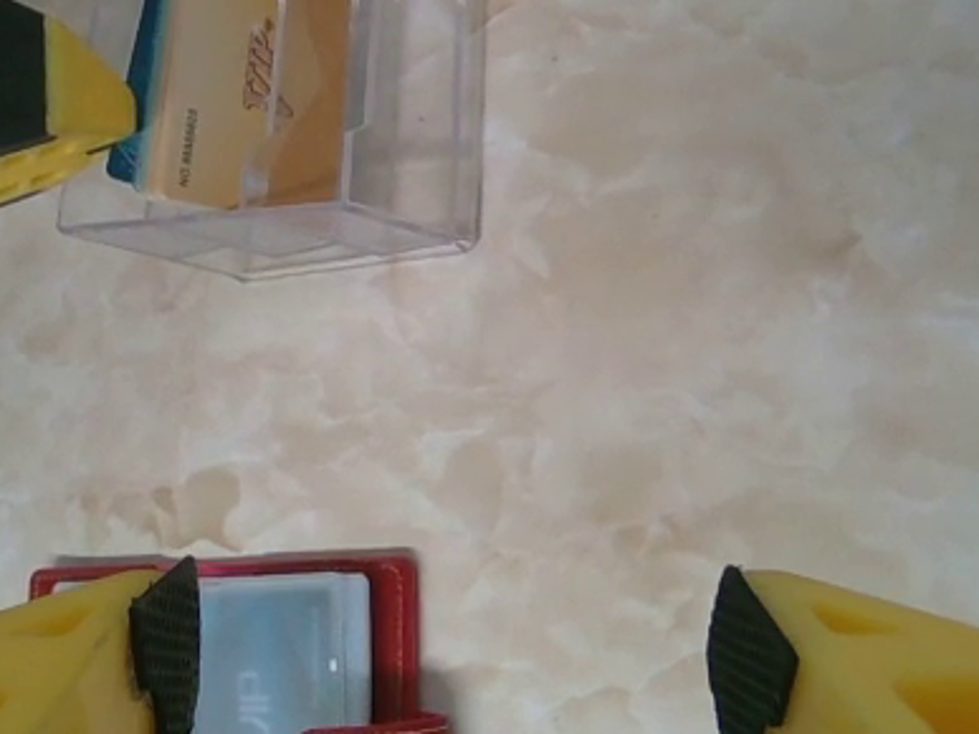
As seen in the photo, from the tan card at [256, 82] the gripper is off to the right.
the on-screen vertical direction for getting the tan card at [256, 82] to the wallet at [279, 689] is down
To get to the spot where the tan card at [256, 82] is, the blue card at [147, 56] should go, by the camera's axes, 0.033 m right, 0.007 m down and 0.004 m forward.
